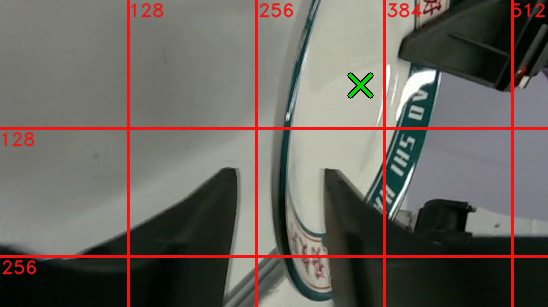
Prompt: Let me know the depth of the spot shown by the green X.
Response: It's 8.3 inches away.

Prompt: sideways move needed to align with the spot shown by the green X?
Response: Close to 1.6 inches right.

